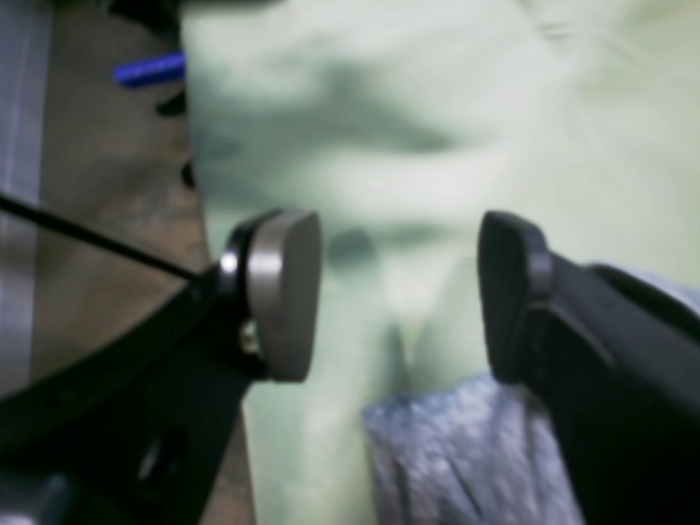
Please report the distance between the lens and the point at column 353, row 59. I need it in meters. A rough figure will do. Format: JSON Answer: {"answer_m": 0.24}
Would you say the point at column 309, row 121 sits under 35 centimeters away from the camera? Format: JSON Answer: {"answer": true}
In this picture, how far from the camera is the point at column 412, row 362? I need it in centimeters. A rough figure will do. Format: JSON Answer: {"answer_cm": 19}
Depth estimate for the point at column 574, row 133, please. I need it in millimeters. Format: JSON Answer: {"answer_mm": 185}
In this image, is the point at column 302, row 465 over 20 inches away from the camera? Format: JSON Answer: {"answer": false}
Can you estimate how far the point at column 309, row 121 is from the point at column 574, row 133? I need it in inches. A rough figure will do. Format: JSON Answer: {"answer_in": 6}
